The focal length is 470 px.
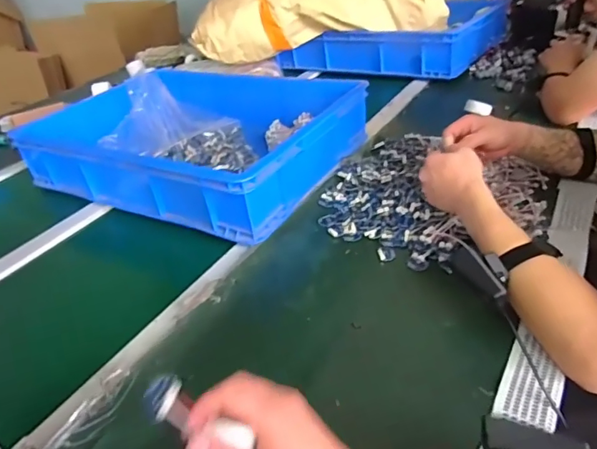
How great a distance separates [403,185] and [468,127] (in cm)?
13.5

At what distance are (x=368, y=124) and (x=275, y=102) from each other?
0.713 feet

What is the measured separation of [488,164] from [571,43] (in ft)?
1.84

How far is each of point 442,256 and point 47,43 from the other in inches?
94.90

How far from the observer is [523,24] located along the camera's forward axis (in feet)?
4.30

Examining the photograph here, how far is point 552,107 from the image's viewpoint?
1.06m

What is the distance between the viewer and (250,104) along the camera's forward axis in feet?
3.34

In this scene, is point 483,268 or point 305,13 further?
point 305,13

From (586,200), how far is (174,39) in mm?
2041

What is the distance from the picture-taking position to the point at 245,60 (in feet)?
4.23

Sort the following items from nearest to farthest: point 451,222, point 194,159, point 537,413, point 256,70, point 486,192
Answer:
point 537,413 → point 486,192 → point 451,222 → point 194,159 → point 256,70

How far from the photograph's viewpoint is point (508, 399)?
1.540 ft

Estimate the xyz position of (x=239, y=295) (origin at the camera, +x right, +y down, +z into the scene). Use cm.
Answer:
(-7.7, 9.2, 61.4)

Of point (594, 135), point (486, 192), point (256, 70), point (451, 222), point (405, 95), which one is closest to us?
point (486, 192)

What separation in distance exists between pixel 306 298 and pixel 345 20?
2.963ft

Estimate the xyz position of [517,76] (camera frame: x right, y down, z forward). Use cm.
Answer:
(56.8, -38.4, 120.0)

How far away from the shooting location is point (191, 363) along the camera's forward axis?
538mm

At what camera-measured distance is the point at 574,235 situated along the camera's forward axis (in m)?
0.67

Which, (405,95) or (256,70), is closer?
(405,95)

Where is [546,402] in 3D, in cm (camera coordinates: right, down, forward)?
(23.9, 17.1, 46.1)

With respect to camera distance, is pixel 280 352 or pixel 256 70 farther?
pixel 256 70

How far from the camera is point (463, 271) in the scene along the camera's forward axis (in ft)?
1.75

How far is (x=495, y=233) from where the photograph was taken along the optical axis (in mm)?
558
